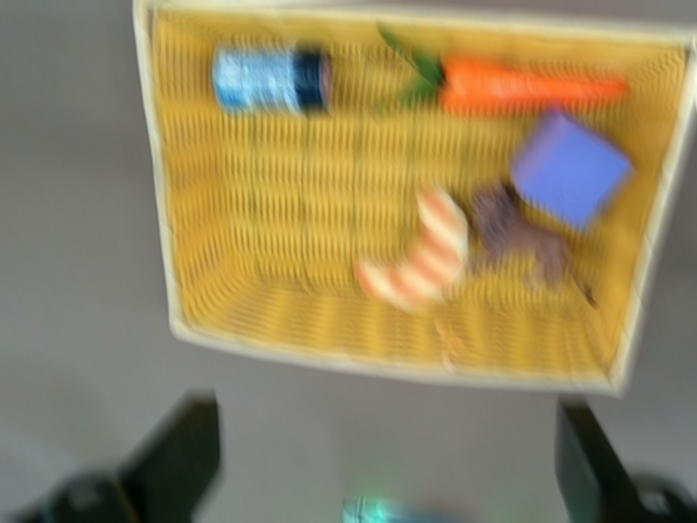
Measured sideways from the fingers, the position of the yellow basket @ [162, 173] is 192 mm to the left.
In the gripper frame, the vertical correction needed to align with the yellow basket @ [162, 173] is 51 mm up.
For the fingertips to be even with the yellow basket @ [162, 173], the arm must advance 282 mm.
